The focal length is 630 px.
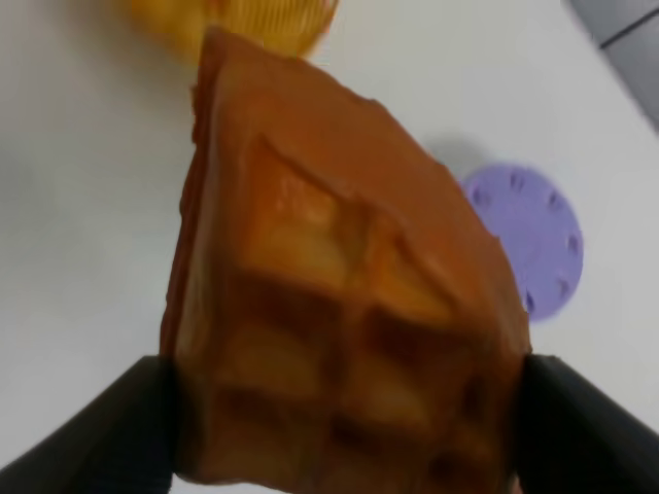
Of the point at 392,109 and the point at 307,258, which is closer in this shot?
the point at 307,258

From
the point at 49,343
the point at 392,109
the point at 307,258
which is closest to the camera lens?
the point at 307,258

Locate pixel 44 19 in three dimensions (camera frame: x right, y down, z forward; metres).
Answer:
(-0.142, -0.113, 0.313)

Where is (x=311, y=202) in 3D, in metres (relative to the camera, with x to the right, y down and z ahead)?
(-0.003, -0.007, 0.097)

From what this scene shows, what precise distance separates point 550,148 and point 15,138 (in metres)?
0.300

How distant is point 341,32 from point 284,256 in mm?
293

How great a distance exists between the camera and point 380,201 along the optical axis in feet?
0.323

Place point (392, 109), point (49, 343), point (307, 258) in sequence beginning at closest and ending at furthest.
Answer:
point (307, 258) < point (49, 343) < point (392, 109)

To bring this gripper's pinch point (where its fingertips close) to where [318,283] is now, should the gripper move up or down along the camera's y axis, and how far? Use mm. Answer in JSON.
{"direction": "up", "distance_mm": 24}

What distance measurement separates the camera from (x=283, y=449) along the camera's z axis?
10.7 cm

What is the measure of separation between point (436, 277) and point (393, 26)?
30.7 centimetres

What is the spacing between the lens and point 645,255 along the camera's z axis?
39.9cm

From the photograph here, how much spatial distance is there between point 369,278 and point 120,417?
0.142 feet

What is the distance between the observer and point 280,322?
0.099 metres

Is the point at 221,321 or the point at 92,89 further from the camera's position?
the point at 92,89

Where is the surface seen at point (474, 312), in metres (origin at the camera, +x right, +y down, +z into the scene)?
(0.023, 0.010, 0.101)

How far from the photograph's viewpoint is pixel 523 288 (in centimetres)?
29.9

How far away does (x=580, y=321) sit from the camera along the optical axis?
36.9cm

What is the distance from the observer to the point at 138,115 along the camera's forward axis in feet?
1.041

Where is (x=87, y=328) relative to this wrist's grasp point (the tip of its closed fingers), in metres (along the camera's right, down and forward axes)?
(-0.112, 0.007, 0.164)

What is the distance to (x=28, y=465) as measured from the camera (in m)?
0.085

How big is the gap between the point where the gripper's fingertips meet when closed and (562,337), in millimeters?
275

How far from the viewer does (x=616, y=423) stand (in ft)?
0.316

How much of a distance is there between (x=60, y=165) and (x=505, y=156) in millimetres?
248

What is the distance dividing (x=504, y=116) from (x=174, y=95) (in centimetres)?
19.7

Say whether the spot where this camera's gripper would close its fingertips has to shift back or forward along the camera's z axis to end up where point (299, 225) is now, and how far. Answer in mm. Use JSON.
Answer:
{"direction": "back", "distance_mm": 24}

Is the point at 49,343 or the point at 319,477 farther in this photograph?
the point at 49,343
